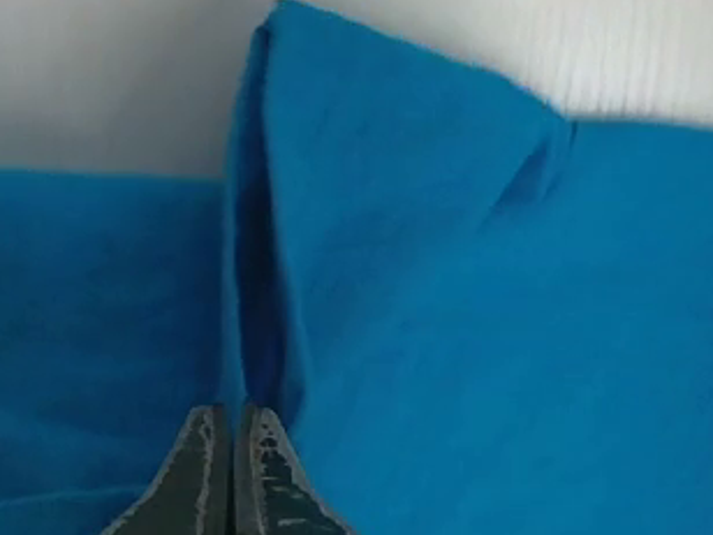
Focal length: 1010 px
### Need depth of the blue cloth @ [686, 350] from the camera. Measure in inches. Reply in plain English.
11.1in from the camera.

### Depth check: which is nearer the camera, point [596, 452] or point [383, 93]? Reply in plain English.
Point [383, 93], I think.

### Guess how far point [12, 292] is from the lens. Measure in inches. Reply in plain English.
Maybe 8.0in.

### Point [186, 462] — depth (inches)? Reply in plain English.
Estimated at 4.6in.

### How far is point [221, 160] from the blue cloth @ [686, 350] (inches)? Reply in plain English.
About 5.6in.

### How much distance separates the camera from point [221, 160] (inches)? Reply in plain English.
Estimated at 8.6in.

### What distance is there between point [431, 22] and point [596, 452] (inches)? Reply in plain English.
Around 4.9in.

